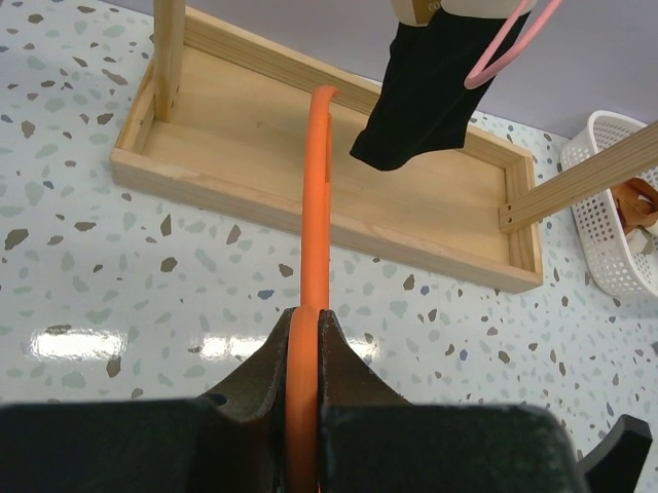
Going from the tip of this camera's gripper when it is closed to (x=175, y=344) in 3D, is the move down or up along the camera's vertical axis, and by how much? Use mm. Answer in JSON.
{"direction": "down", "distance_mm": 73}

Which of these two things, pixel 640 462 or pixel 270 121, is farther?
pixel 270 121

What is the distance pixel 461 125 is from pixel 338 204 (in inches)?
8.10

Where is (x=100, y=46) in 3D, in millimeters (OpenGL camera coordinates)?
(-287, 248, -484)

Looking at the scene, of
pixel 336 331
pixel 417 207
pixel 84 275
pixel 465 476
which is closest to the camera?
pixel 465 476

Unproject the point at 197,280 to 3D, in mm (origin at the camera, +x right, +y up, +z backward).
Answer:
(-151, -34, -438)

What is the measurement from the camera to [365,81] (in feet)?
1.877

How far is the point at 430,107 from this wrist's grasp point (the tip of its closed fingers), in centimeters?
25.4

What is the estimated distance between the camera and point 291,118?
1.809ft

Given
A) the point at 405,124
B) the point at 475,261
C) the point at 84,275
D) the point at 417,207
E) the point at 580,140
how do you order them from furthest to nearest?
the point at 580,140, the point at 417,207, the point at 475,261, the point at 84,275, the point at 405,124

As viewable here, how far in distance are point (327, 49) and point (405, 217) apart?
27.3 centimetres

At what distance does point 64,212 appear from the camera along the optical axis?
409mm

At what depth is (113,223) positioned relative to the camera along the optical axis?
0.423m

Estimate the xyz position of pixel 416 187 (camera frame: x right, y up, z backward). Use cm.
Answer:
(12.1, 9.3, -59.8)

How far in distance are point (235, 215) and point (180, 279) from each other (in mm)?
98

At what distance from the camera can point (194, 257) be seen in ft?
1.459

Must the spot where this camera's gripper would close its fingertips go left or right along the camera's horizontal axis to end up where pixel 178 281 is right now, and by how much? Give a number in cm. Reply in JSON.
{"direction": "left", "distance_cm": 16.1}

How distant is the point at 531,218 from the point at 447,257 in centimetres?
17.0

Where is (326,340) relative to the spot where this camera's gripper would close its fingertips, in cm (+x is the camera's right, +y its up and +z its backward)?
(0.6, -0.1, 3.8)

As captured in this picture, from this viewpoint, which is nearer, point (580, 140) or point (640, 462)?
point (640, 462)

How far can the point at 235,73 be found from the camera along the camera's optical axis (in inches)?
21.28

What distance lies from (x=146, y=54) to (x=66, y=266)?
28.9 cm

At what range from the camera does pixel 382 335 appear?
50.3 cm

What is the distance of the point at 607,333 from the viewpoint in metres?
0.665

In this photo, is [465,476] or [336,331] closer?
[465,476]

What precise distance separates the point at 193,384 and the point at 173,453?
0.412 metres

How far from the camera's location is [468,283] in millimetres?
583
